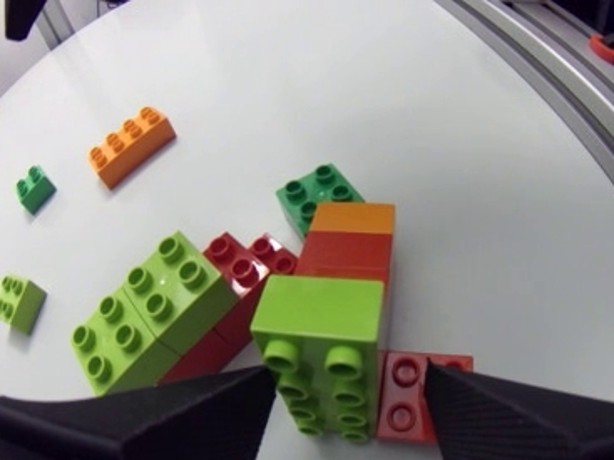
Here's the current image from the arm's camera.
An instruction says 'move ___ from the light green brick at x=124, y=360 to reach the lime brick at x=318, y=318' in the camera's view. Which word would make it wrong, left or right?
1: left
2: right
1

Relative to the light green brick at x=124, y=360, does the orange block at x=127, y=148 belong to the foreground or the background of the shot?
1: the background
2: the foreground
1

From the camera's view, which side of the lime brick at x=318, y=318 should I push, left or right, to slide it away from the light green brick at x=124, y=360?
1: left
2: right
1

Starting at the middle of the photo, does the path to the orange block at x=127, y=148 head towards or away from the right border?
1: away from
2: towards
1

